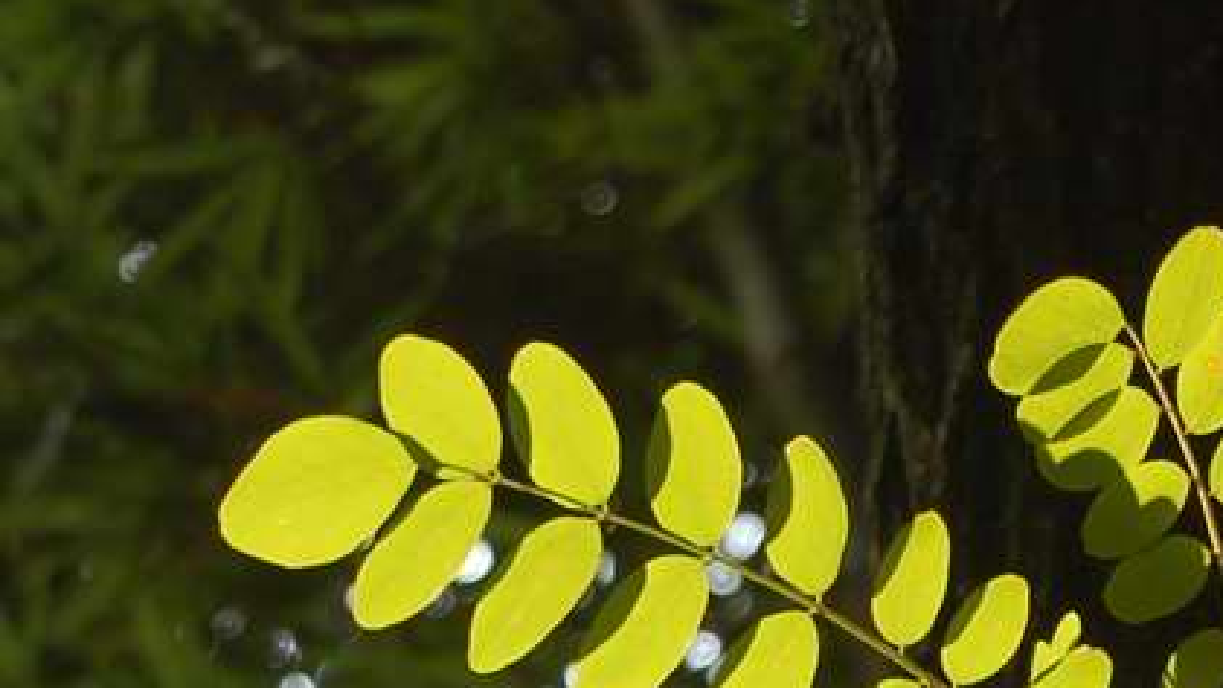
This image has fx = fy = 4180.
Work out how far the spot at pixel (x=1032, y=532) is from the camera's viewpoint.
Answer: 98.5 cm.
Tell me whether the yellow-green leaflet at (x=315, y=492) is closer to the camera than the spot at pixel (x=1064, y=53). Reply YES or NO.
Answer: YES.
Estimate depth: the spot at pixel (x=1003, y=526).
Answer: 98.7 cm.
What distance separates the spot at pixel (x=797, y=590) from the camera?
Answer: 84.5 cm.
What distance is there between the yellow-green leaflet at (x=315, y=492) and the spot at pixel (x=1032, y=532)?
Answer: 22.6 cm.
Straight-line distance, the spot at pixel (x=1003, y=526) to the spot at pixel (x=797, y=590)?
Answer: 15.0 cm.
